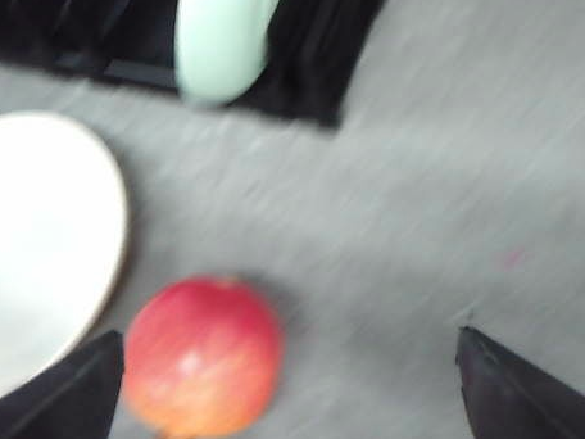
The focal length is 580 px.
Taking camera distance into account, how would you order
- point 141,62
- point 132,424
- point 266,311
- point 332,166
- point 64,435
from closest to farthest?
point 64,435, point 266,311, point 132,424, point 332,166, point 141,62

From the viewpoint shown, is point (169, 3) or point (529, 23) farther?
point (169, 3)

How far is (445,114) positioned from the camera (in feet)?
1.18

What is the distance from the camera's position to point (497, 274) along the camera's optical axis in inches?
12.36

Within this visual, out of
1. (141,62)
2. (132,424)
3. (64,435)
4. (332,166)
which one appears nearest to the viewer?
(64,435)

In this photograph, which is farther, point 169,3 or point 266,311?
point 169,3

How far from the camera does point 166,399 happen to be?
26.2cm

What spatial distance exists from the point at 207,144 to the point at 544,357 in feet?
0.80

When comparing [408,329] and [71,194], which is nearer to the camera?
[408,329]

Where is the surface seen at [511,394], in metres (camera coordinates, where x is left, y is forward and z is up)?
(-0.037, 0.099, -0.030)

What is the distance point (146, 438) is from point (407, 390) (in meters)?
0.14

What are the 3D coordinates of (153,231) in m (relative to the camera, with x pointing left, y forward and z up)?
(0.091, 0.377, -0.008)

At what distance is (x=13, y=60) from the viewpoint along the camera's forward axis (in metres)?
0.46

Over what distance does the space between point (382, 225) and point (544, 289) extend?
92 millimetres

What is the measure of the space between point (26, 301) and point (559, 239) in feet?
1.06

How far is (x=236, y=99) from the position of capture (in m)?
0.39

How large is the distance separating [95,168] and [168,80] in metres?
0.08

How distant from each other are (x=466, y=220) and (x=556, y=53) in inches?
4.91

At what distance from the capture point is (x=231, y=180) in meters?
0.38

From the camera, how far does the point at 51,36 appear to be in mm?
426

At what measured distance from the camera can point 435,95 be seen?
1.205 feet

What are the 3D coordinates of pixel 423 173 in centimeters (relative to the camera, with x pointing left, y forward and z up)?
(-7.9, 34.8, 2.7)

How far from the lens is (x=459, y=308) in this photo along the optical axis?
311 mm
